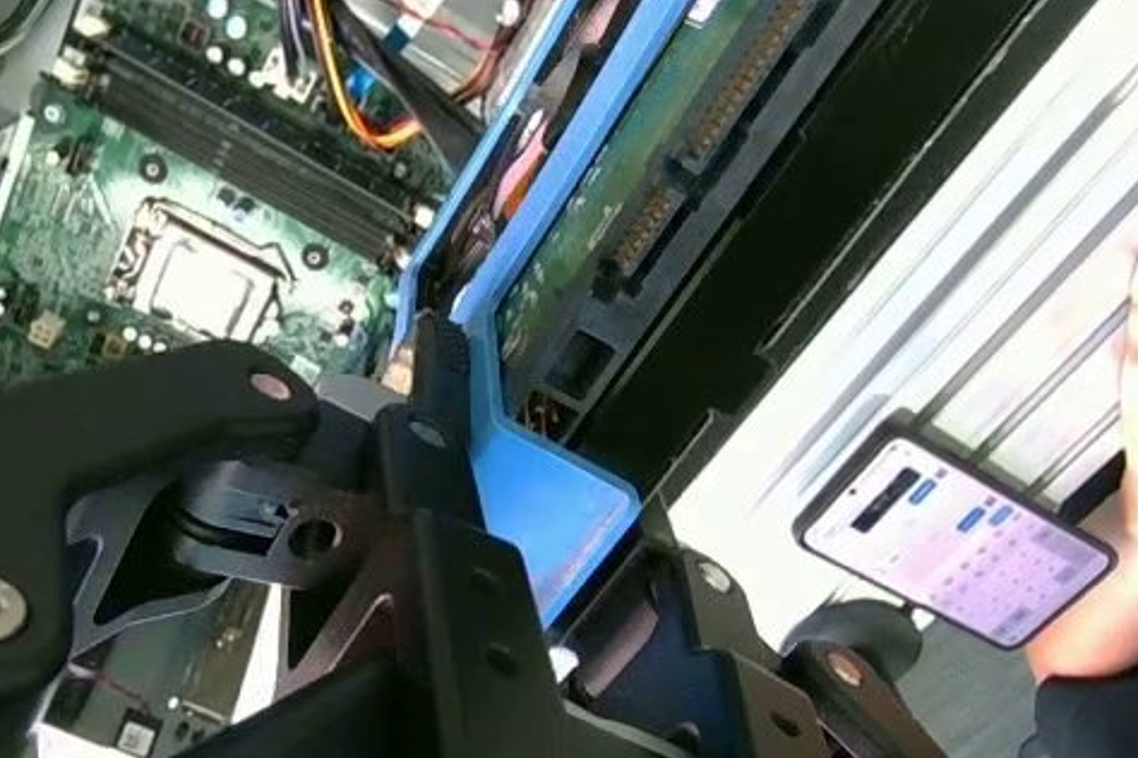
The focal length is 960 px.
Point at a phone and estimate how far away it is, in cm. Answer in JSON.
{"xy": [954, 543], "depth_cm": 48.8}
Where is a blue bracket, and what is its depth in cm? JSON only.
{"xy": [538, 492], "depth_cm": 13.3}
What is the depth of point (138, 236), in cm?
40.3
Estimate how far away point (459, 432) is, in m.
0.13
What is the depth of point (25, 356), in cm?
44.0
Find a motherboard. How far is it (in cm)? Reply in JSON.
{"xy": [164, 214], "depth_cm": 39.8}
